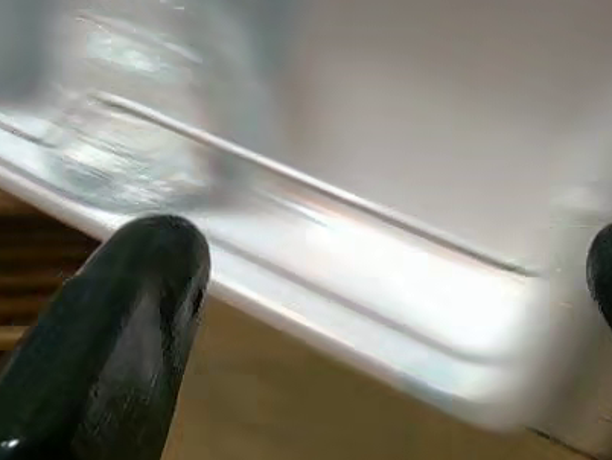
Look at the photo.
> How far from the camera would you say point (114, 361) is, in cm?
The camera sees point (114, 361) at a depth of 6.6 centimetres.
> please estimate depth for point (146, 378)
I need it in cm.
The distance from the camera to point (146, 378) is 7.5 centimetres.
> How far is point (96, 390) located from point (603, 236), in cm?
The real-world distance between point (96, 390) and point (603, 236) is approximately 7.5 centimetres.
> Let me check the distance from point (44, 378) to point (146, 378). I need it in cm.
A straight line from point (44, 378) to point (146, 378) would be 1.6 centimetres long.
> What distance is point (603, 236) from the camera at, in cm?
Point (603, 236) lies at roughly 9.4 centimetres from the camera.
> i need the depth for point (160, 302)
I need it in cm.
From the lens, point (160, 302) is about 7.9 centimetres away.
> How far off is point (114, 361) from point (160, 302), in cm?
Going straight from point (160, 302) to point (114, 361) covers 1.4 centimetres.
